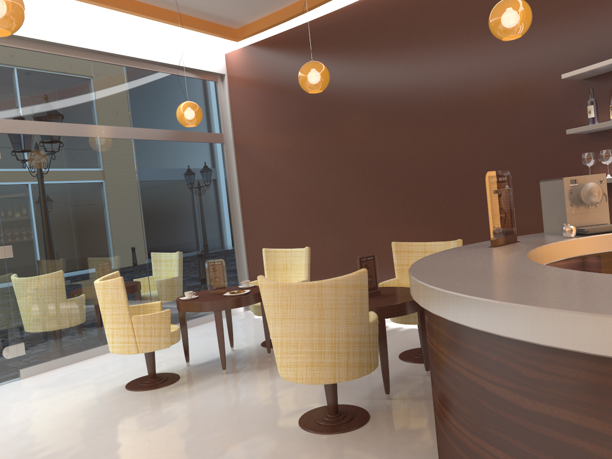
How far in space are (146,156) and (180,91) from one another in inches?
43.8

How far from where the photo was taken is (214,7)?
6.53 metres

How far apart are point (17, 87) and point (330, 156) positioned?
3.58 m

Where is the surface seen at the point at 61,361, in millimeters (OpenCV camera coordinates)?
(-2622, 1416, 5693)

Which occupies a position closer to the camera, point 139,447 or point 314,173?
point 139,447

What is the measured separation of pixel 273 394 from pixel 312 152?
11.9ft

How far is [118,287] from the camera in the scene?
172 inches

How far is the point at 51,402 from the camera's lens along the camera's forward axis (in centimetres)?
452

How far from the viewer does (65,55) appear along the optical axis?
5926 millimetres

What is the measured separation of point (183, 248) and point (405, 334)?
3198 millimetres

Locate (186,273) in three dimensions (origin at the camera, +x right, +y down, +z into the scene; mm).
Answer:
(-1602, 587, 7086)

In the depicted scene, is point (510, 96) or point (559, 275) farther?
point (510, 96)

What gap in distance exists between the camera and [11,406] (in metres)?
4.54

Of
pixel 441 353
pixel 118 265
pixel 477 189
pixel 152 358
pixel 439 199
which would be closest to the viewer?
pixel 441 353

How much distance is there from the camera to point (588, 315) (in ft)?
4.08

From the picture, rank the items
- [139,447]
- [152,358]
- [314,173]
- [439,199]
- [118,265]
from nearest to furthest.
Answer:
[139,447], [152,358], [439,199], [118,265], [314,173]

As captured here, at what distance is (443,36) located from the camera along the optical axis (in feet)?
18.0

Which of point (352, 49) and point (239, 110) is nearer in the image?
point (352, 49)

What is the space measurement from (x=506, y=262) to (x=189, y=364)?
382 cm

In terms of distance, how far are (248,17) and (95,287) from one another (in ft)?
13.8

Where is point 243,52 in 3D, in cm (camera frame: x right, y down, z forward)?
(-89, -251, 754)

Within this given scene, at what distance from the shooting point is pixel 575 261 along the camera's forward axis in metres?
3.13

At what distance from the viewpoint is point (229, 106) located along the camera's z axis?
7786 millimetres
